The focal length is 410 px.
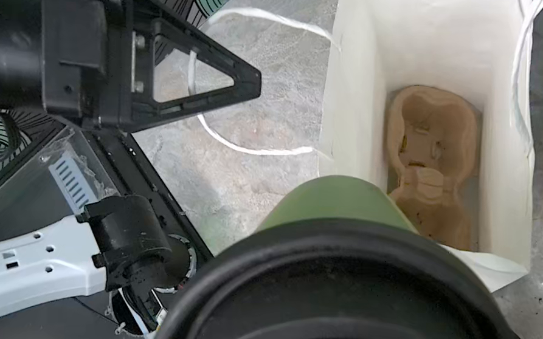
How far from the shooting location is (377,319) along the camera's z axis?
68 mm

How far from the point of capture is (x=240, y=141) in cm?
59.1

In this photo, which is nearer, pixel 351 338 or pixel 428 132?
pixel 351 338

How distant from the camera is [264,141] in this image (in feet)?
1.895

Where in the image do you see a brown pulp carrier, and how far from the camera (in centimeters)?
[429, 153], 45.5 centimeters

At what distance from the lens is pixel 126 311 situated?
0.565m

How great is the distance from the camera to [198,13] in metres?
0.728

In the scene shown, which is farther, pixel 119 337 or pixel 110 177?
pixel 110 177

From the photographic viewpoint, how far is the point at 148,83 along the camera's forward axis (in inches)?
8.96

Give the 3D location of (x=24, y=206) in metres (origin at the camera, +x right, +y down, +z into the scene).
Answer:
(-0.362, 0.058, 0.680)

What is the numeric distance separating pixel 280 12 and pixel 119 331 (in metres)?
0.473

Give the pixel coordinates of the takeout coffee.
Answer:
(329, 200)

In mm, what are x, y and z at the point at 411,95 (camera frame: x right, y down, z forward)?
(155, -75, 438)

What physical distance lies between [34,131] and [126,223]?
35.8cm

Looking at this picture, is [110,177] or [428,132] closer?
[428,132]

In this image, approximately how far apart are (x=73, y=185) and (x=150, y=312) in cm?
22.8

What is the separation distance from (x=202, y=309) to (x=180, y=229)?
503mm

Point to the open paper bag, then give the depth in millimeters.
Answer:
(429, 14), 334 millimeters

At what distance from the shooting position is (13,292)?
381 mm

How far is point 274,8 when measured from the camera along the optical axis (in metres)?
0.642
